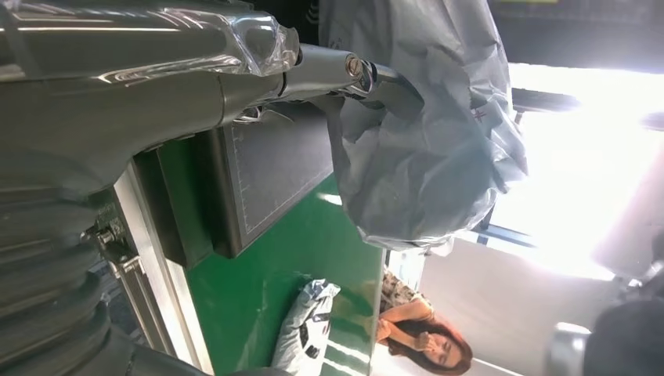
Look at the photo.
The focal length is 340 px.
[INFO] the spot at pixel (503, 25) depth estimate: 367mm
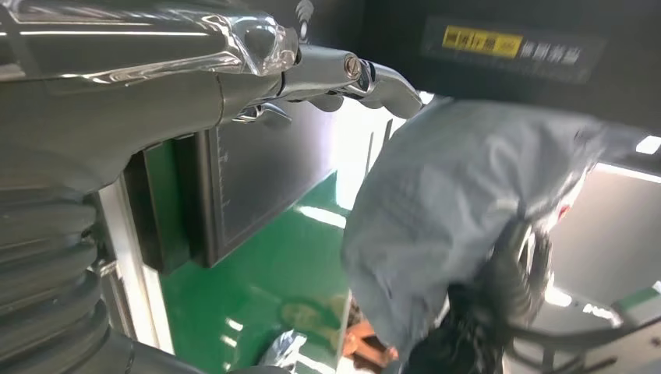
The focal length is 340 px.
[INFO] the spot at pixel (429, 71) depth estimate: 433mm
